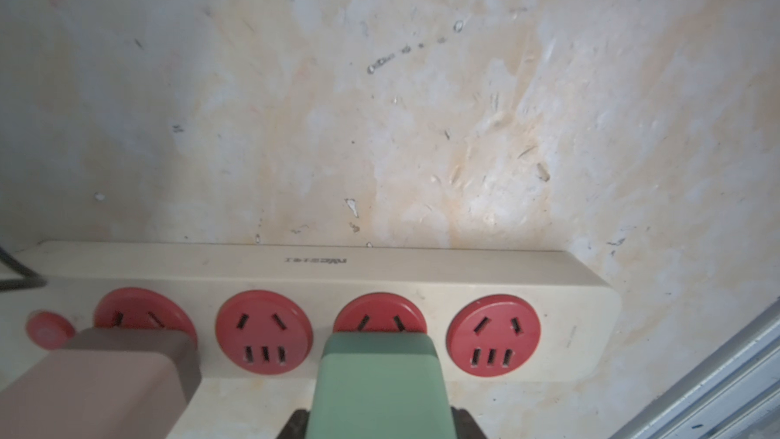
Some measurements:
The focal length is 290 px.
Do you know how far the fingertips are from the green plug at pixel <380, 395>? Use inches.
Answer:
0.7 inches.
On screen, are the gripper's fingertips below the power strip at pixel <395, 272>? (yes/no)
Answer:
Yes.
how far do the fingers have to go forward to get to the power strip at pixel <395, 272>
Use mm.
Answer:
32 millimeters.
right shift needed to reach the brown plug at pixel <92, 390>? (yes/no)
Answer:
No.
